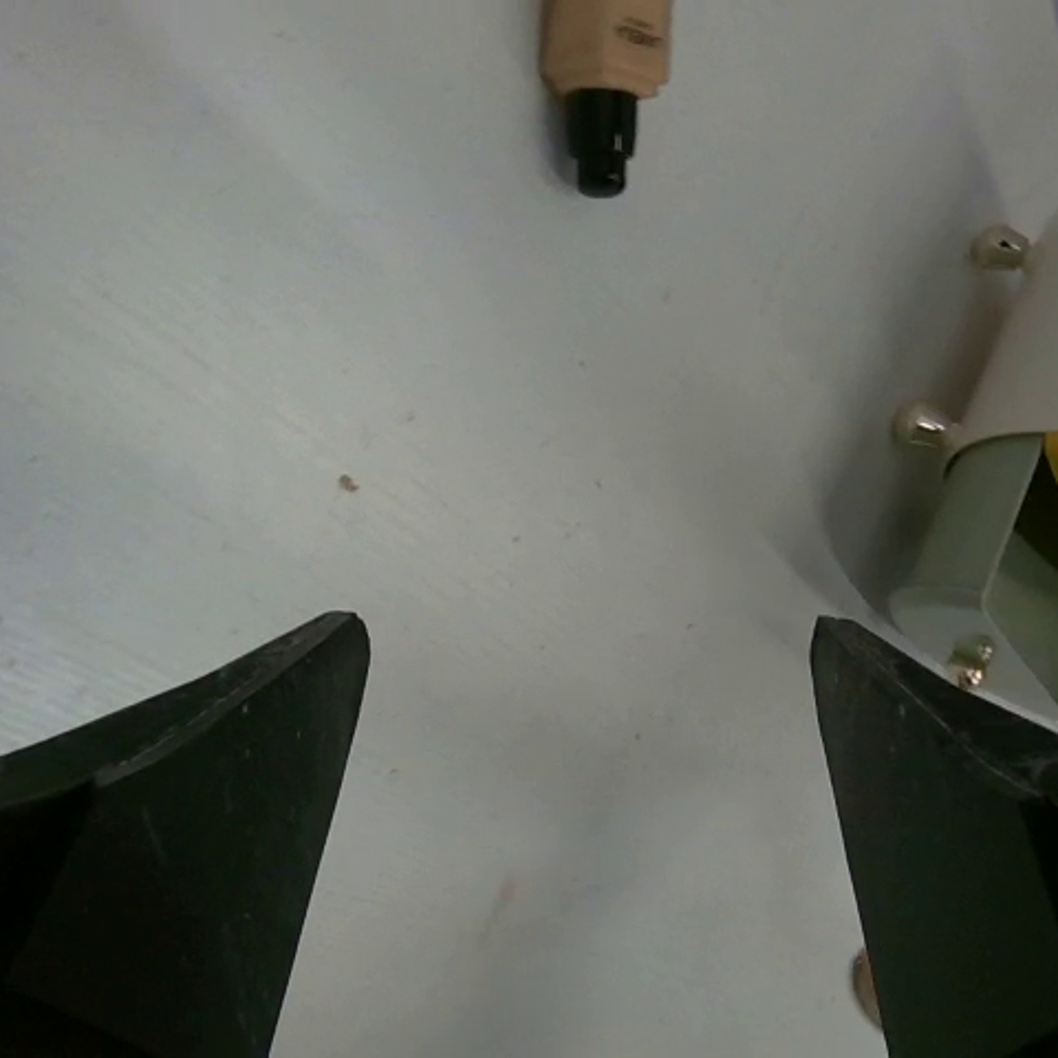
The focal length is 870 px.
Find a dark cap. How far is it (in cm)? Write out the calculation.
Location: (600, 115)
Edge pixels: (569, 143), (633, 143)
Apparent span = 633 - 569 = 64 px
Real span: about 2.1 cm
Depth = focal length * real span / apparent span = 870 * 2.1 / 64 = 28.5 cm
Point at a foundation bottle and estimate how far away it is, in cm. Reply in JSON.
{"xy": [605, 60], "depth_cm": 26.7}
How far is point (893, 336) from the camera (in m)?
0.474
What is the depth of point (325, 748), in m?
0.131
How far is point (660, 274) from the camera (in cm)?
34.2
